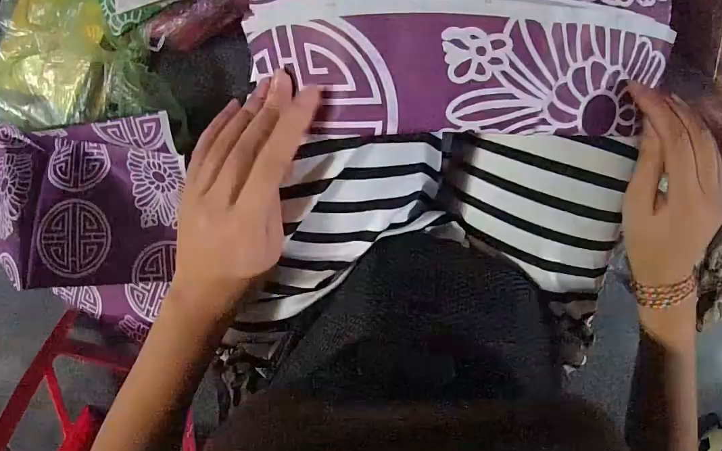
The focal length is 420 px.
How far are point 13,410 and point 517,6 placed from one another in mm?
838

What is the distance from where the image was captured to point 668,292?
8.96 inches

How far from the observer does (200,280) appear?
24.9cm

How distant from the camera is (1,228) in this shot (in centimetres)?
52.9

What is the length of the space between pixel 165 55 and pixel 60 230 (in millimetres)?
329

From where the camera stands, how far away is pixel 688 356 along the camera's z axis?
24.0 centimetres

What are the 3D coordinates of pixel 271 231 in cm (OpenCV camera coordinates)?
(-5.5, 0.3, 25.3)

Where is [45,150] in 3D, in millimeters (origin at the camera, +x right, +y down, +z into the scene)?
(-536, -157, 561)

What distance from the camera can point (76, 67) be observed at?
0.518 meters

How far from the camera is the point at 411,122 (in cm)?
22.1

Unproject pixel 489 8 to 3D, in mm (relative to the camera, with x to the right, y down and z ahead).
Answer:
(63, -111, 182)

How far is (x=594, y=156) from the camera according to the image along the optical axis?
25.0 cm

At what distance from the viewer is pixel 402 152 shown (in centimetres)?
27.2

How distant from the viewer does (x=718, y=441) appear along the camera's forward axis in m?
0.797
